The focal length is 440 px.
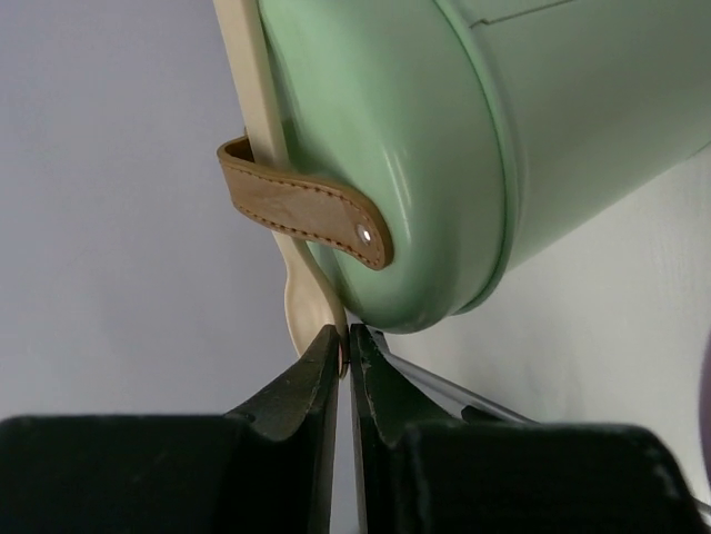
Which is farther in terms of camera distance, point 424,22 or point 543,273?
point 543,273

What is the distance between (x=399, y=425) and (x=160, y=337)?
0.48 meters

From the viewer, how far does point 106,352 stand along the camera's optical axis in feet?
1.52

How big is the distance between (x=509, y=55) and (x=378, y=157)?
37mm

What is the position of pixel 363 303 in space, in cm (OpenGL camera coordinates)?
(0.3, -1.0, -12.9)

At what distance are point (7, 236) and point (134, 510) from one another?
0.50 m

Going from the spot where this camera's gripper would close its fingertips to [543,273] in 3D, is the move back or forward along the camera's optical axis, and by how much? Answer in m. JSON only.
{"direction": "forward", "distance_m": 0.130}

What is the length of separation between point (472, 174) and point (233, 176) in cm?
7.1

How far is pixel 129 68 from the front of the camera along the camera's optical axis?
0.44 m

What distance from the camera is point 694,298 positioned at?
20.7cm

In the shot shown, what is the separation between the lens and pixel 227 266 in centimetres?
51.6

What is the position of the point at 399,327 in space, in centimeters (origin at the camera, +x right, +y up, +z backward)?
(1.3, -1.6, -12.5)

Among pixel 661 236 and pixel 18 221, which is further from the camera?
pixel 18 221

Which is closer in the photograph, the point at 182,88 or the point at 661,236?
the point at 661,236

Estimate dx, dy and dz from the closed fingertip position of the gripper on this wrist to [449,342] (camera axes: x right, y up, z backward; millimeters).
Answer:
(93, -48, -266)

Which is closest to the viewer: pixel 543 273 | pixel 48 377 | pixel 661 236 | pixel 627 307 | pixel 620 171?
pixel 620 171

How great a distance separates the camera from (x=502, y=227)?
10.5cm

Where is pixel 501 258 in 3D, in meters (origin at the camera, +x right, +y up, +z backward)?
(0.038, 0.003, -0.112)

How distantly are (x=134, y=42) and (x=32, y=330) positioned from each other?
0.31 meters

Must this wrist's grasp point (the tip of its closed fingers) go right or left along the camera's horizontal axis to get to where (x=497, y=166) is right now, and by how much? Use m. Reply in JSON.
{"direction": "right", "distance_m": 0.035}

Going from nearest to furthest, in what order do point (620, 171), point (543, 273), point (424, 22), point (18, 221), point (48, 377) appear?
point (424, 22), point (620, 171), point (543, 273), point (18, 221), point (48, 377)

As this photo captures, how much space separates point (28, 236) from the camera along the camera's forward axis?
42.0cm

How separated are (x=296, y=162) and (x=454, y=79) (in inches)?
2.14

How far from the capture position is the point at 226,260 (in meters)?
0.51

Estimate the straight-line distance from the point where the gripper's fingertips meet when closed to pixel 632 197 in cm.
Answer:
16.3

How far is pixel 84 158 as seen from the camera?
43.5 cm

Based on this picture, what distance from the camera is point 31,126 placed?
411 millimetres
